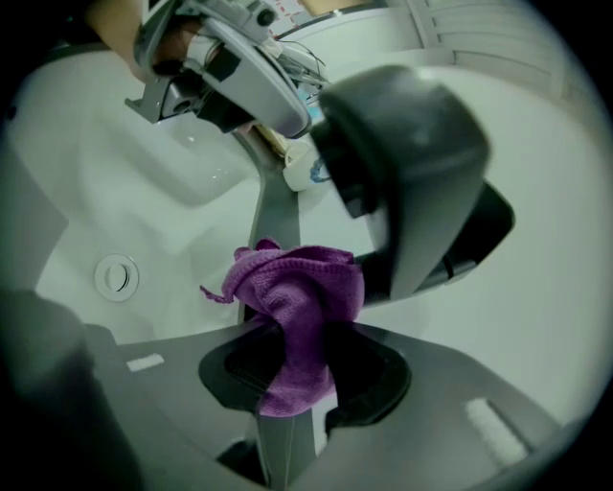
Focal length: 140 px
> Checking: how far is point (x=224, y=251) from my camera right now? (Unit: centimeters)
15.8 centimetres
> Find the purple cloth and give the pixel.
(x=297, y=302)
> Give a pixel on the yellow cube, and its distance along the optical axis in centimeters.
The camera can't see the yellow cube from here.
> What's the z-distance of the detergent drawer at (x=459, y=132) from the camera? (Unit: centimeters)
I can't see the detergent drawer here.
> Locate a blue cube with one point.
I don't see the blue cube anywhere in the frame.
